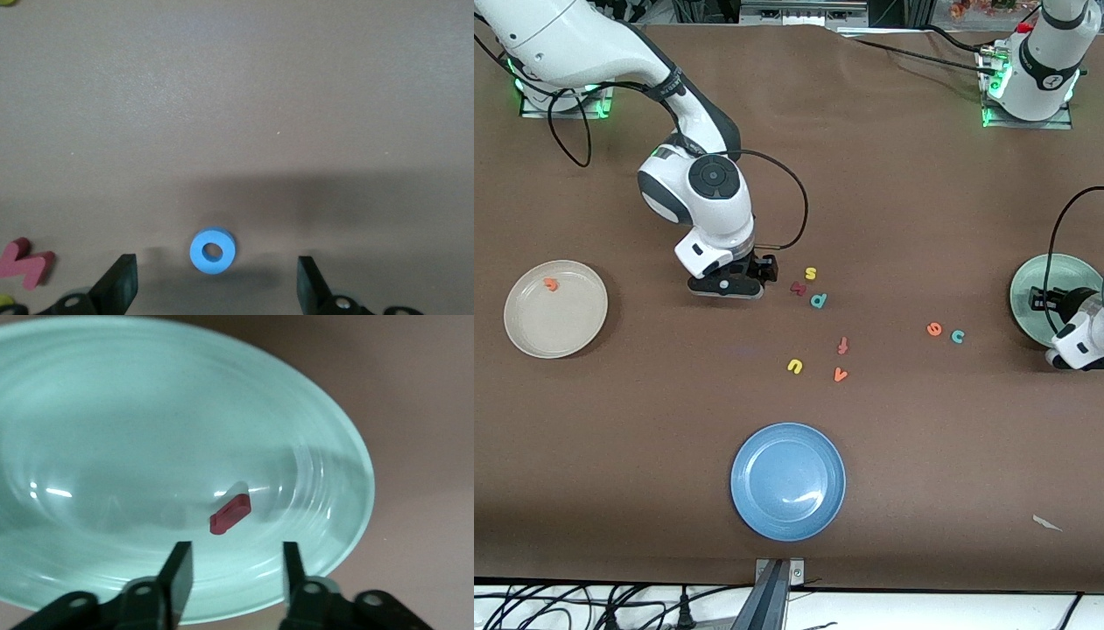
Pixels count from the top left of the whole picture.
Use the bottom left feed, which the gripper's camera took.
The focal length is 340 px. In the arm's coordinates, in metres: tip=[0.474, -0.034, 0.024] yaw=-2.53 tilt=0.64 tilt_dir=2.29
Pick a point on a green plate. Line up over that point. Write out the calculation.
Green plate: at (79, 394)
Where the gripper would land: (234, 525)
Error right in the picture ≈ -0.053 m
Error up in the picture ≈ 0.083 m
Picture right, in the arm's axes = (cos(yaw), sin(yaw)) = (cos(-2.53), sin(-2.53)) = (-0.819, -0.574)
Picture up, in the arm's axes = (-sin(yaw), cos(yaw)) = (0.574, -0.819)
Move = error right × picture right + error up × picture up = -0.053 × (-0.819, -0.574) + 0.083 × (0.574, -0.819) = (0.091, -0.038) m
Goal = tip + move = (0.474, -0.034) + (0.091, -0.038) = (0.565, -0.072) m
Length of the move = √(0.091² + (-0.038)²) = 0.099 m
Lined up to begin with (within 0.02 m)? 0.099 ≥ 0.02, so no
